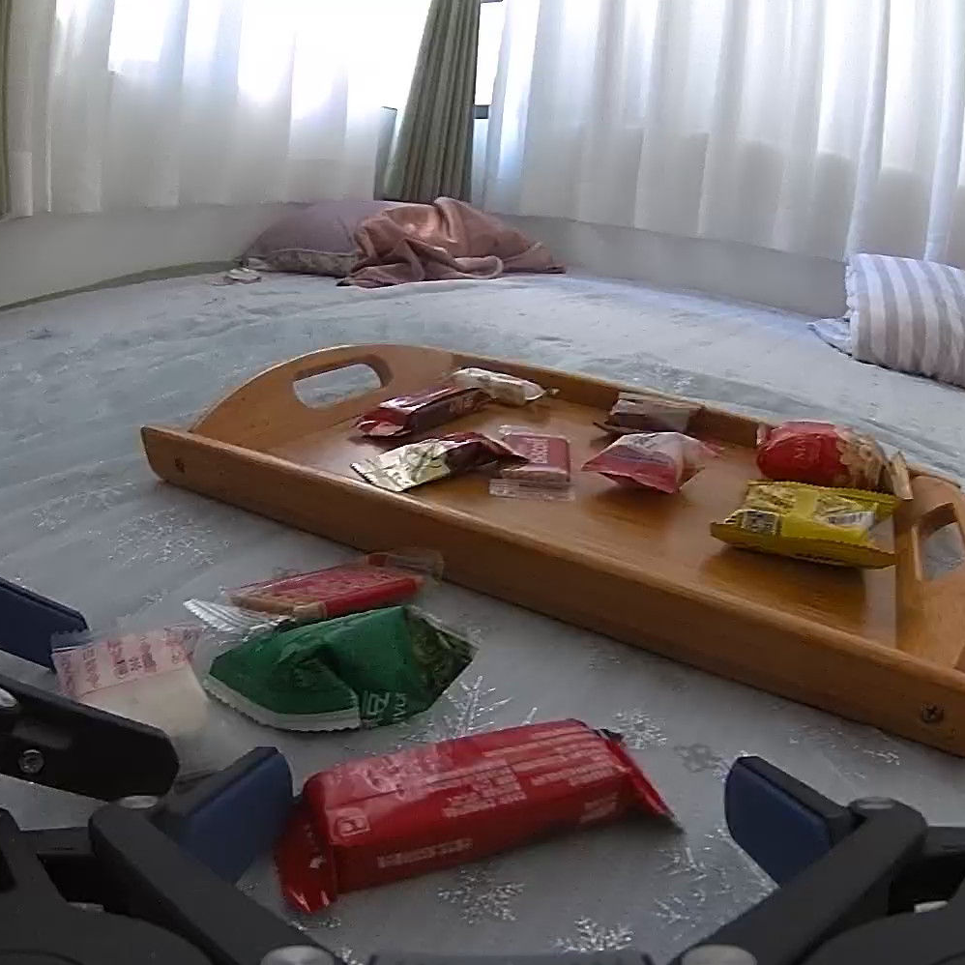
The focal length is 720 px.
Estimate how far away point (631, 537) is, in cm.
29.3
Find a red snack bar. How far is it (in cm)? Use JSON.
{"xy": [465, 810], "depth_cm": 14.3}
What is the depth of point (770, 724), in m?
0.20
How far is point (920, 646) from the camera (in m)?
0.22
